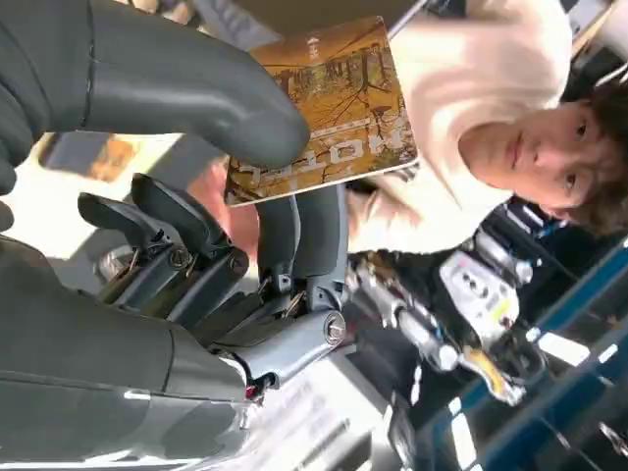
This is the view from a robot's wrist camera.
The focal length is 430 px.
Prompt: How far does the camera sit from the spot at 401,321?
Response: 1.92 m

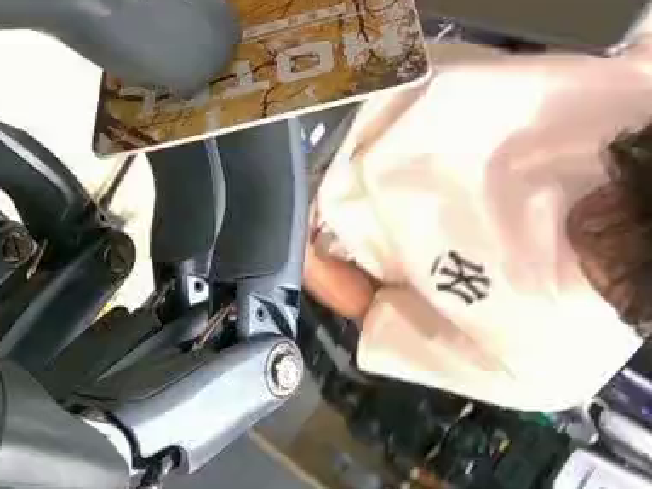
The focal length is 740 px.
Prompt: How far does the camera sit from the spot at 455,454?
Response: 2.05 m

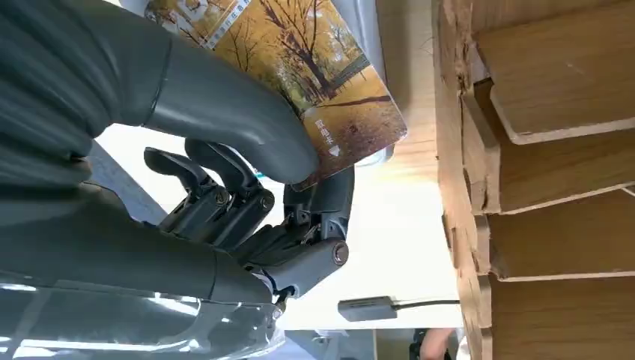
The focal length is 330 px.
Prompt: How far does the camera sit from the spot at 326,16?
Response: 0.10 m

